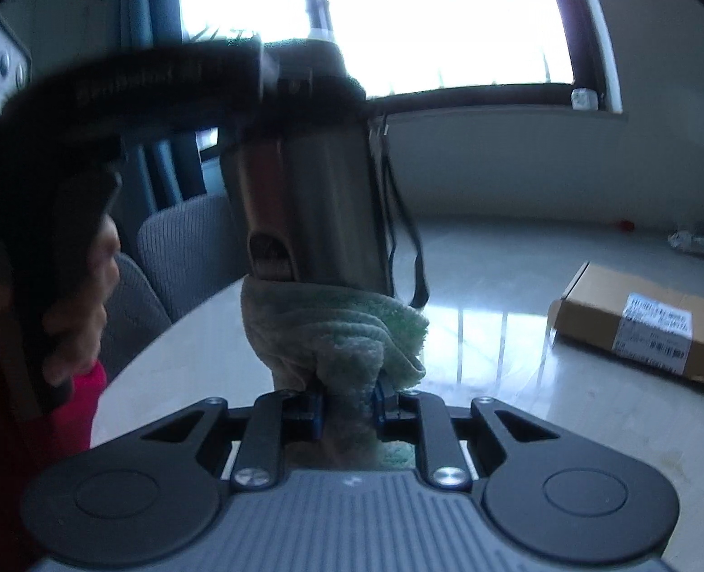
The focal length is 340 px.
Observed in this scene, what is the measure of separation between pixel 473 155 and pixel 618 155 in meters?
0.32

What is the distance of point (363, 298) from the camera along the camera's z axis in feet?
0.37

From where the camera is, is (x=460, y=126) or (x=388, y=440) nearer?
(x=388, y=440)

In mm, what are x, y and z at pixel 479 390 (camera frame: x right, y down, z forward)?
(100, 82, 244)

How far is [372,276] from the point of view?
0.383 ft

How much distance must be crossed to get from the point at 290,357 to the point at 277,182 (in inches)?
2.25

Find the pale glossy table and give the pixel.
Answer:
[491,283]

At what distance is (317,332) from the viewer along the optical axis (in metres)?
0.11

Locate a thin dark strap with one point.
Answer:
(420, 271)

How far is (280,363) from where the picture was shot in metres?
0.12

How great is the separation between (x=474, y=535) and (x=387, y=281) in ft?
0.30

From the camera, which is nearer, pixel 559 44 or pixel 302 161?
pixel 302 161

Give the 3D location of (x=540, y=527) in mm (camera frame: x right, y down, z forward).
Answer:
(30, 38, 37)

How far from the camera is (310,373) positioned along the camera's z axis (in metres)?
0.11

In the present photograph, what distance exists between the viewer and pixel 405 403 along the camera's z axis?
9.6cm

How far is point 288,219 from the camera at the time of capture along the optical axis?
0.338ft

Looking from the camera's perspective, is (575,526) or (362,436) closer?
(575,526)

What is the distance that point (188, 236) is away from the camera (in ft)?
2.86

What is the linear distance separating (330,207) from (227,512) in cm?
8.6
